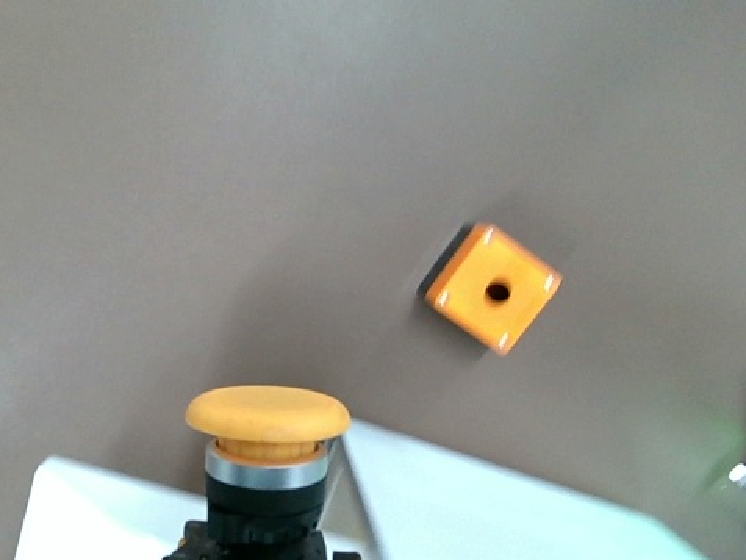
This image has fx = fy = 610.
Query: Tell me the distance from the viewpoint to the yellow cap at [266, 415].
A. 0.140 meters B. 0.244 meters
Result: A.
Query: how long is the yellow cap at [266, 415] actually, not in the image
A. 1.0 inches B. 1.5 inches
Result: B.
